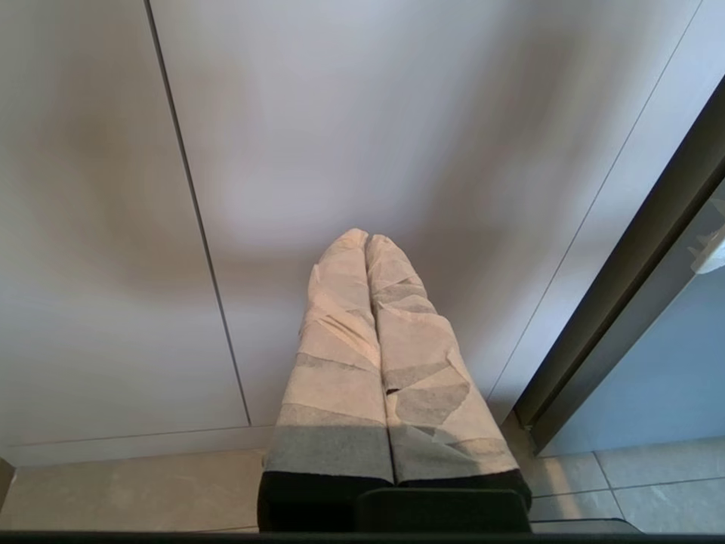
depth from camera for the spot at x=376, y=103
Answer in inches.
~17.4 inches.
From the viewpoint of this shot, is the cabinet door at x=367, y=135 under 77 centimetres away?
Yes.
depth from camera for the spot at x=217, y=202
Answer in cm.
~48.7 centimetres.
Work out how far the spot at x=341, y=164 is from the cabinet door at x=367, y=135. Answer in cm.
~3.9 centimetres.
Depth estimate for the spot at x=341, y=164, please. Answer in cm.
~48.4 centimetres.
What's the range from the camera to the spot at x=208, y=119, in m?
~0.416 metres.
